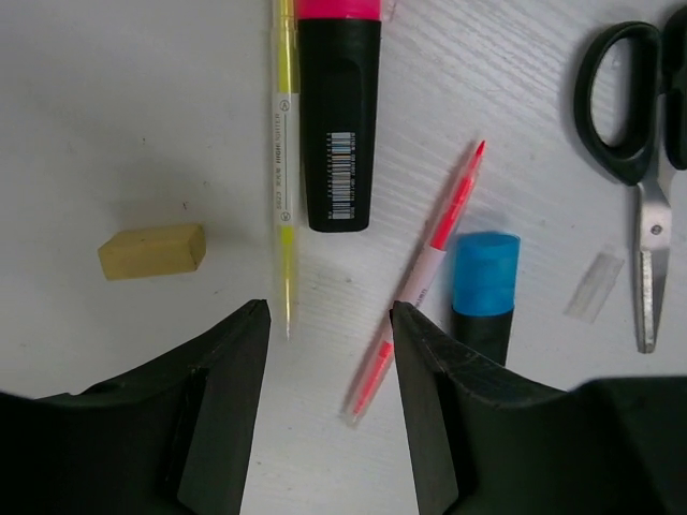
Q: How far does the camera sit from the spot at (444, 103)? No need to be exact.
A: The spot at (444, 103) appears at a camera distance of 16 centimeters.
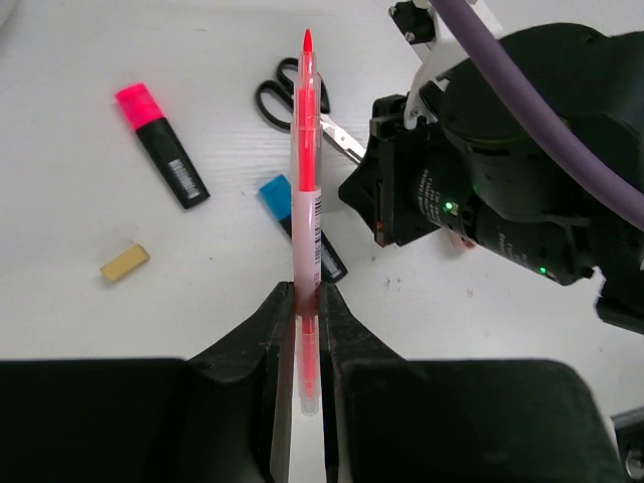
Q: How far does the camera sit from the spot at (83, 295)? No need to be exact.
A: The spot at (83, 295) appears at a camera distance of 30 centimeters.
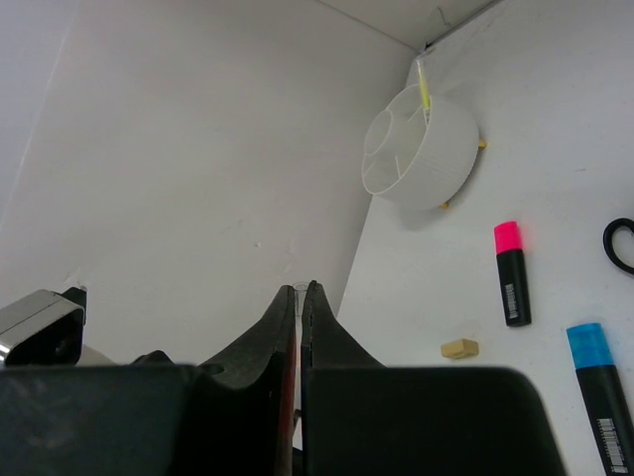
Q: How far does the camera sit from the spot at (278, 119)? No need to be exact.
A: The spot at (278, 119) appears at a camera distance of 70 centimeters.
